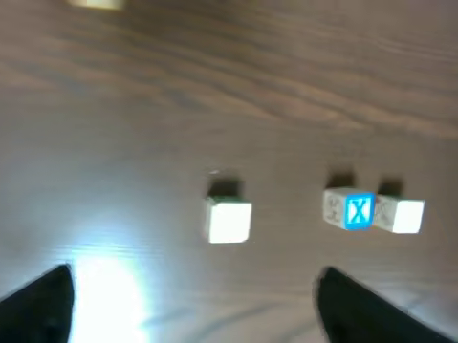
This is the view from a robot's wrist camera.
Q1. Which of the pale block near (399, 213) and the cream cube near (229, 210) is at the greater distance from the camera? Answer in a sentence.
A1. Between the pale block near (399, 213) and the cream cube near (229, 210), the one lying at greater depth is the pale block.

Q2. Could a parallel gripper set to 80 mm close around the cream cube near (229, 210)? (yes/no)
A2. yes

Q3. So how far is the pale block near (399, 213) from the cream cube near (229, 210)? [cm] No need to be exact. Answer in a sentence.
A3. Measured point to point, the pale block near (399, 213) and the cream cube near (229, 210) are 17 cm apart.

